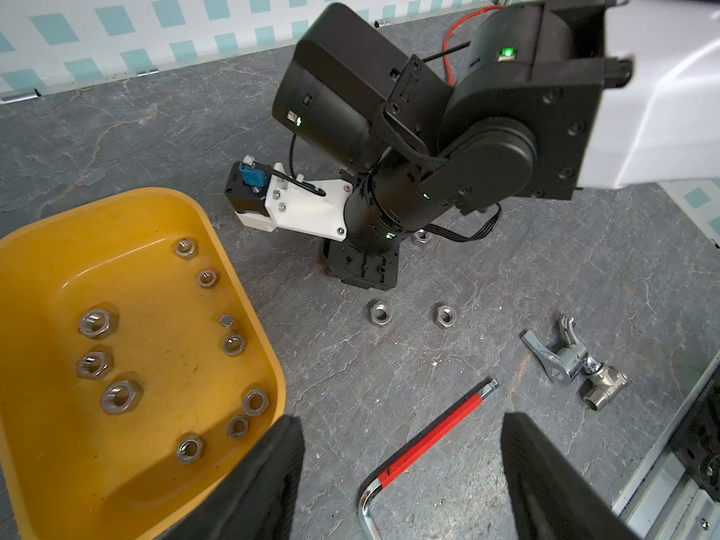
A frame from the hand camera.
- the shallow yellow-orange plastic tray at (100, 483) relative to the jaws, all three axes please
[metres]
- 0.236 m left, 0.171 m down, 0.081 m forward
